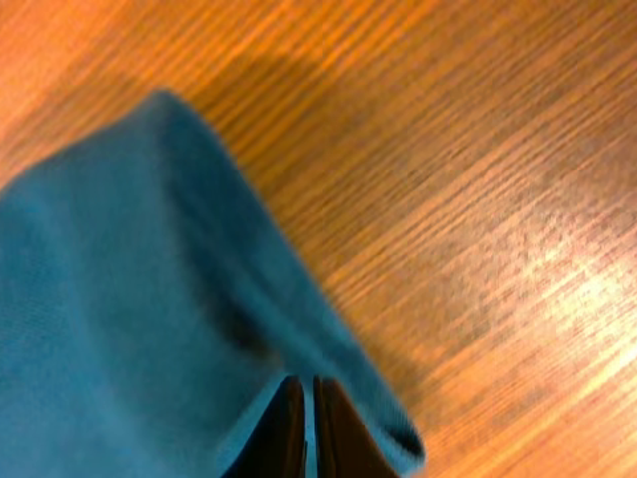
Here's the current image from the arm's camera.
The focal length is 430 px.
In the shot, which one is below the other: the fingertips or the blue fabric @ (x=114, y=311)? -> The fingertips
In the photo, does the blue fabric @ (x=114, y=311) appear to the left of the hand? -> Yes
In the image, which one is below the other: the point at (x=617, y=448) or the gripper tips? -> The point at (x=617, y=448)
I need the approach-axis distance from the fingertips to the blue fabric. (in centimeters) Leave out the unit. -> 3.1
